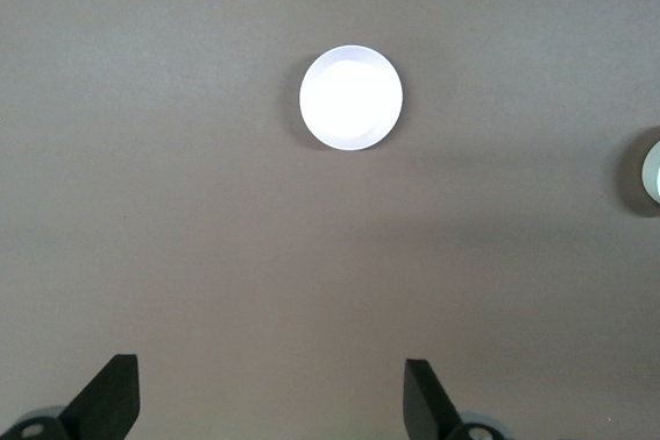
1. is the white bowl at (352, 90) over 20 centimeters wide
no
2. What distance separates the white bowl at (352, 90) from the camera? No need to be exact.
56 centimeters
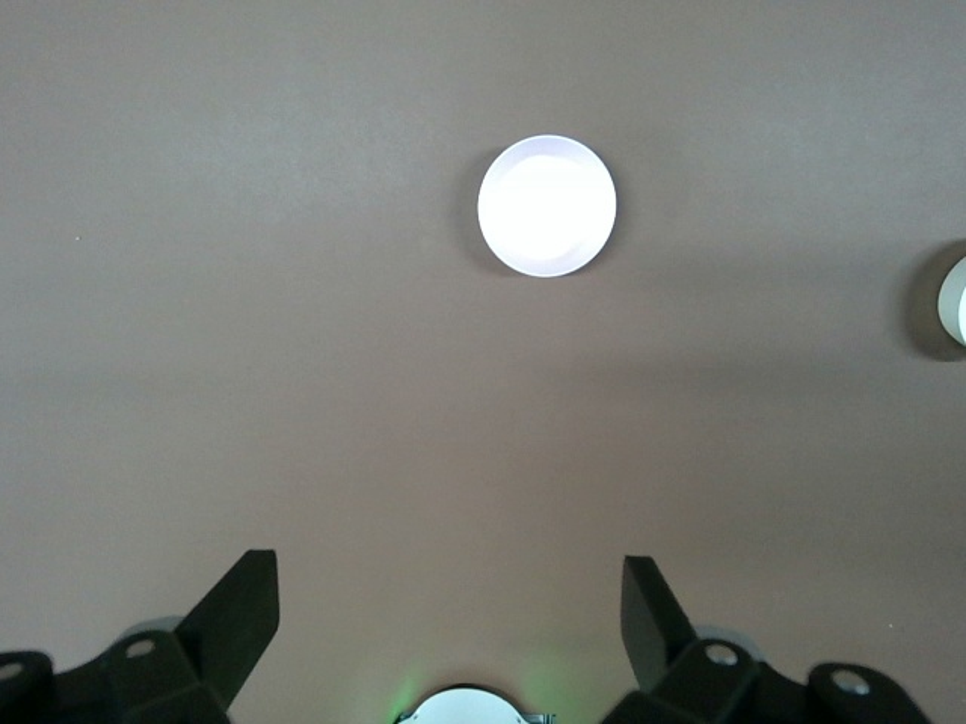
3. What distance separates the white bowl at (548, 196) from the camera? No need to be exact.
54 centimeters
